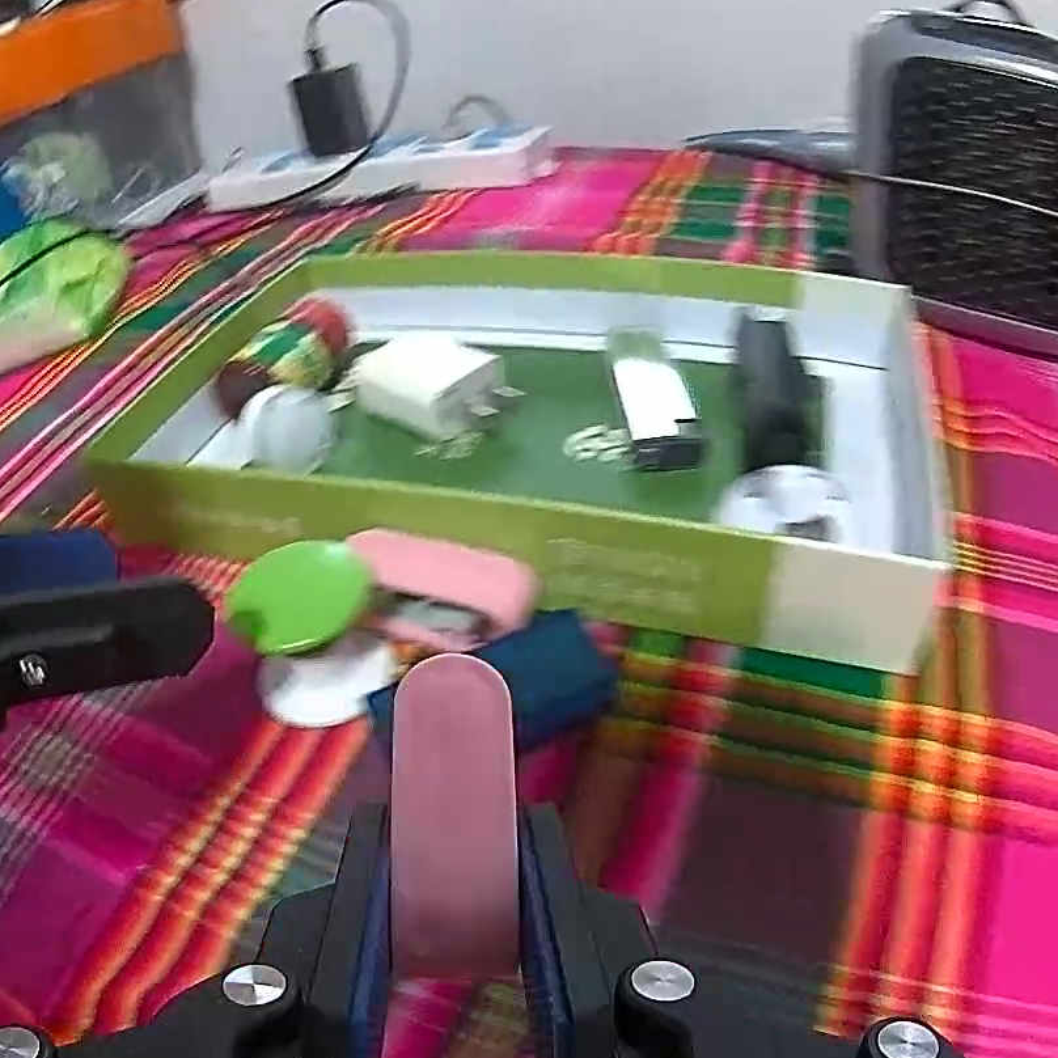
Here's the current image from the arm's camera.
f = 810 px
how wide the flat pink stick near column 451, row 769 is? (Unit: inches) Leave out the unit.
0.7

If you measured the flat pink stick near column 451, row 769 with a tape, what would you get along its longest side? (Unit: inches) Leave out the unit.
1.9

